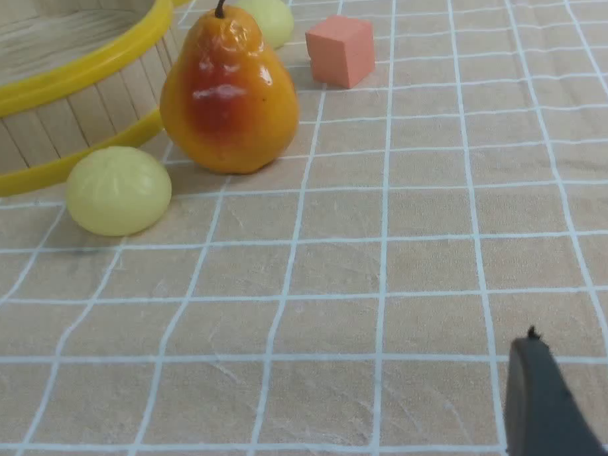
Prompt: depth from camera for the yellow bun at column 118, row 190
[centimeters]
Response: about 32.9 cm

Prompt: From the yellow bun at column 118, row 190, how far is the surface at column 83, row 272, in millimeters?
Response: about 46 mm

